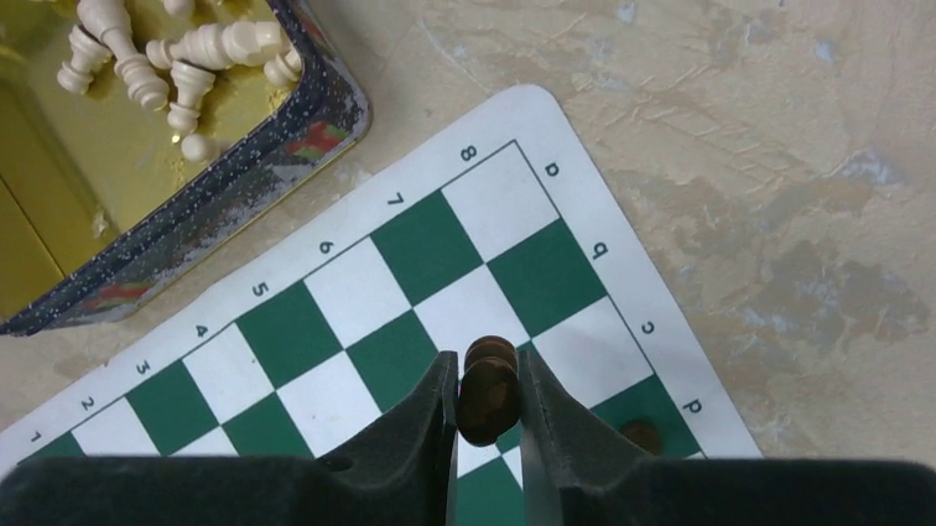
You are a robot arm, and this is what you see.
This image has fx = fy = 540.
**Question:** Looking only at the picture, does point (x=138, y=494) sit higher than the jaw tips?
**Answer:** no

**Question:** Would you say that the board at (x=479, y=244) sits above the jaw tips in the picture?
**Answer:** yes

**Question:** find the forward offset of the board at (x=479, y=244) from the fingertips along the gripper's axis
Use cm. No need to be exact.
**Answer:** about 8cm

